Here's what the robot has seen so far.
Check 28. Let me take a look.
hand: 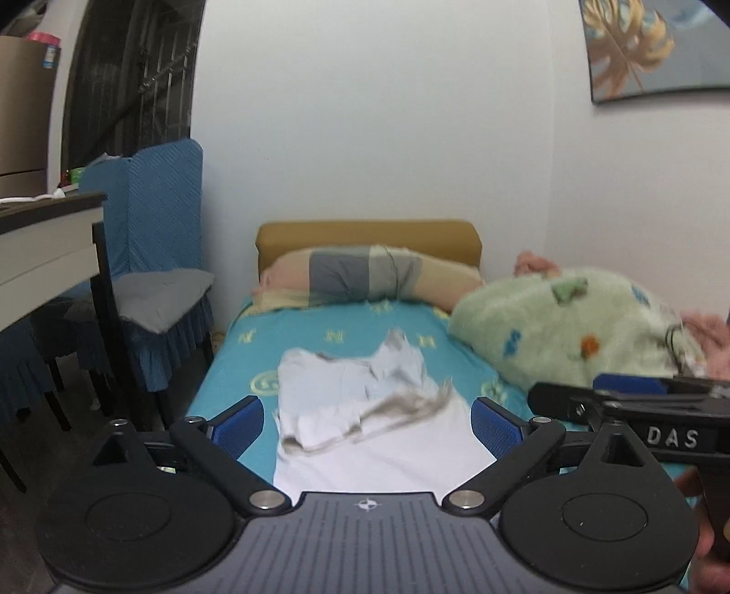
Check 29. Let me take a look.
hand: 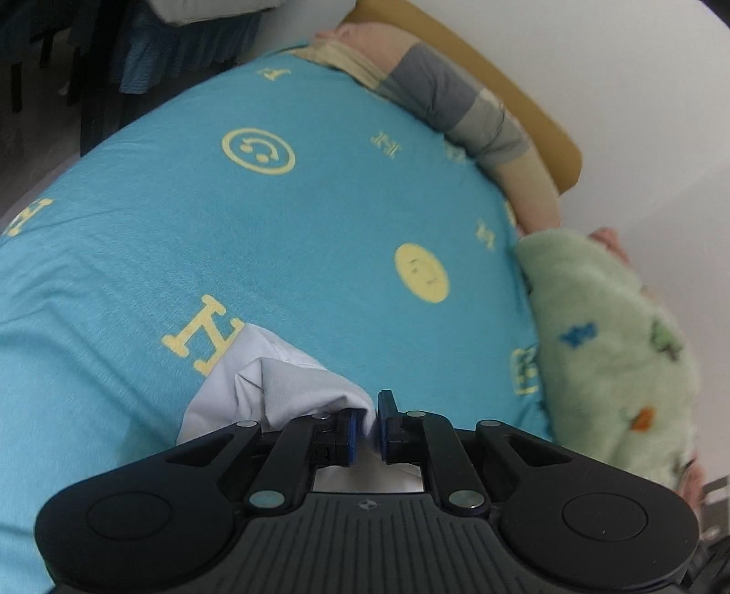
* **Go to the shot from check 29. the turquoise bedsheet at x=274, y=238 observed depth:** 248 mm
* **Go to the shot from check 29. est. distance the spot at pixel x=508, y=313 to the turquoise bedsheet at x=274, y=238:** 296 mm
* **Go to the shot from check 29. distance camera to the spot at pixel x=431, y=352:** 293 mm
